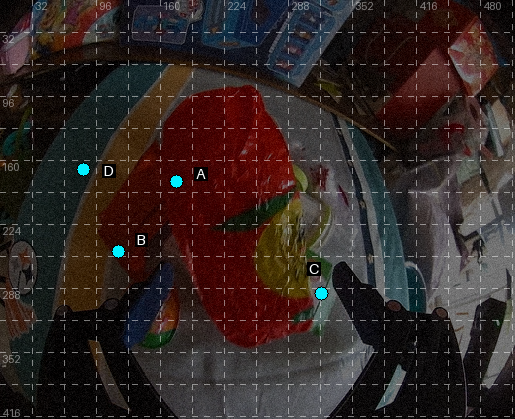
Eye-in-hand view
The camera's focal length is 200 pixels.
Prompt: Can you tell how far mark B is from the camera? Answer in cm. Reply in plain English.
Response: The depth is 13.4 cm.

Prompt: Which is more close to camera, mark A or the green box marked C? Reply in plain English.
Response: Mark A is closer.

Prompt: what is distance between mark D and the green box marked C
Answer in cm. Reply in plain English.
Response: The distance is about 28.1 cm.

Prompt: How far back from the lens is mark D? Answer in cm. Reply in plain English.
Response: Looks like 15.9 cm.

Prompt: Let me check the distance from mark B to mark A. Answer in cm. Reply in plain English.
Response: The distance is about 8.5 cm.

